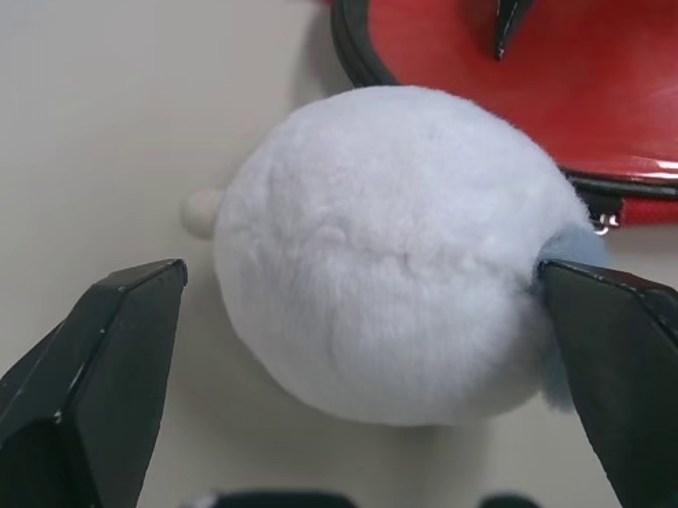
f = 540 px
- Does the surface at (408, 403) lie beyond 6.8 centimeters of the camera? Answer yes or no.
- yes
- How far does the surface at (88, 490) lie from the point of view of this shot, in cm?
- roughly 6.3 centimeters
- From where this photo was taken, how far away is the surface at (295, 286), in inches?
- roughly 3.8 inches
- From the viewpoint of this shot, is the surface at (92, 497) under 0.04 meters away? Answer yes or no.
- no
